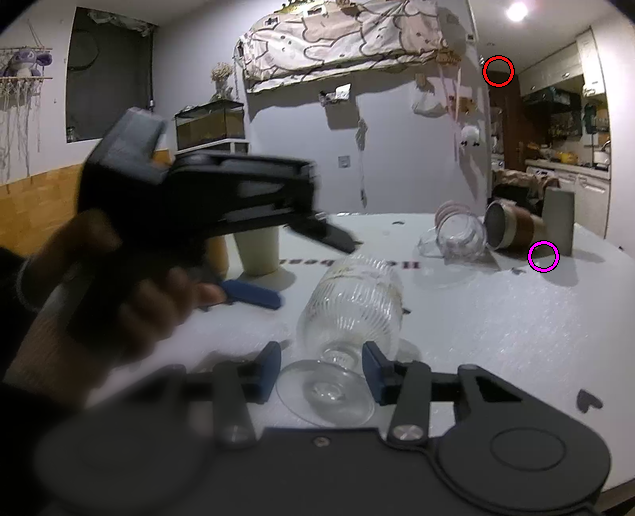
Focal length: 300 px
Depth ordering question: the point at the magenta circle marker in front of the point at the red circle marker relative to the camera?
yes
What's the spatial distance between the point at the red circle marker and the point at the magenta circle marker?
337.6 centimetres or so.
